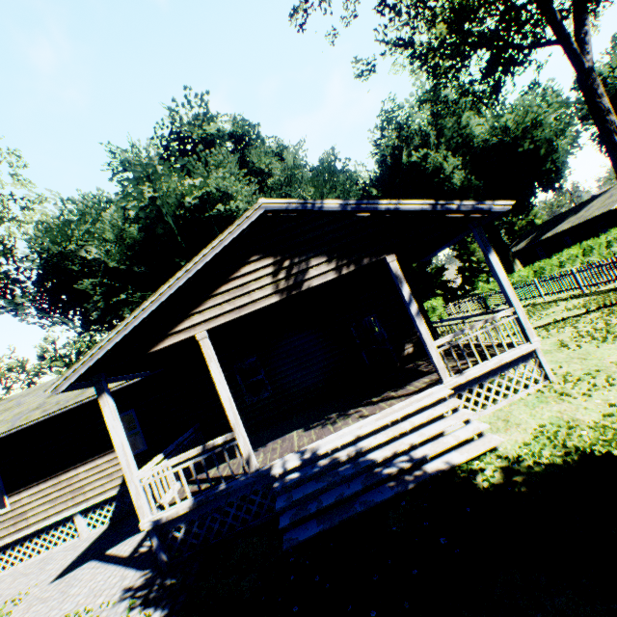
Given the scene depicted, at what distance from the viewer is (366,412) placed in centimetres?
815

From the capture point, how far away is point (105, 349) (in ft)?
21.6

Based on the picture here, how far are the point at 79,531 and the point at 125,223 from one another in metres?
17.8

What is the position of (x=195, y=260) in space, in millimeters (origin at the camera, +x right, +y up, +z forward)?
(-2522, 1062, 6867)

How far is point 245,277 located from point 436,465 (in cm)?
571

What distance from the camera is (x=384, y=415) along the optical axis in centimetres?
717

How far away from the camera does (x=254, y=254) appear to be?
759 cm

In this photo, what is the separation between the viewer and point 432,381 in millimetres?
8398

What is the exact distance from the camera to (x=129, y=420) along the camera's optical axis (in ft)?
106

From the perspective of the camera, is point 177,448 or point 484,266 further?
point 484,266

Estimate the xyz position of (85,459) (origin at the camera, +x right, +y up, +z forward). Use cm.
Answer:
(-820, -554, 1133)

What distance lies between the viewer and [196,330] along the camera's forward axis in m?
7.27

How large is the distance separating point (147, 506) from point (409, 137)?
129 ft

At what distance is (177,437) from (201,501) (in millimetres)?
5599

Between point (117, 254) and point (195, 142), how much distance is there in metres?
16.6

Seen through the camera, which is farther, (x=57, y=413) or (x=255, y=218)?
(x=57, y=413)

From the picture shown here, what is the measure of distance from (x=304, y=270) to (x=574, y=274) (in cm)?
1638

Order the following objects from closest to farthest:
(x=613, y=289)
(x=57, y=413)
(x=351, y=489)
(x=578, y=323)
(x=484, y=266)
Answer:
1. (x=351, y=489)
2. (x=57, y=413)
3. (x=578, y=323)
4. (x=613, y=289)
5. (x=484, y=266)

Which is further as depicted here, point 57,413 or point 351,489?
point 57,413

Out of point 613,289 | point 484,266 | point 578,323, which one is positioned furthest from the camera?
point 484,266

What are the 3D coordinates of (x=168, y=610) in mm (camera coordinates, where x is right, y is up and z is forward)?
(-2416, -5205, 5312)

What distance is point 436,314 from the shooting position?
29.6 m

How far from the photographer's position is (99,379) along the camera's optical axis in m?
6.98
